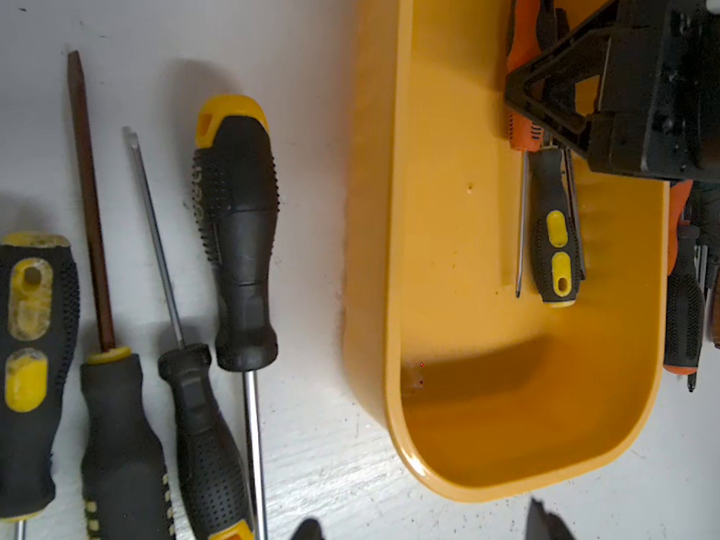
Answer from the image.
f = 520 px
d(the surface at (152, 398), the surface at (550, 269)) (inches): 7.7
the surface at (436, 97) depth (from camera) (inches): 10.0
the surface at (550, 269) observed depth (inches): 10.6
range to the surface at (321, 489) (inches): 9.5
distance the surface at (315, 35) to the surface at (707, 482) (inches): 16.6
d_depth(the surface at (707, 482), the surface at (115, 460)) (inches): 8.0
viewer distance to the surface at (152, 398) (inches): 8.2
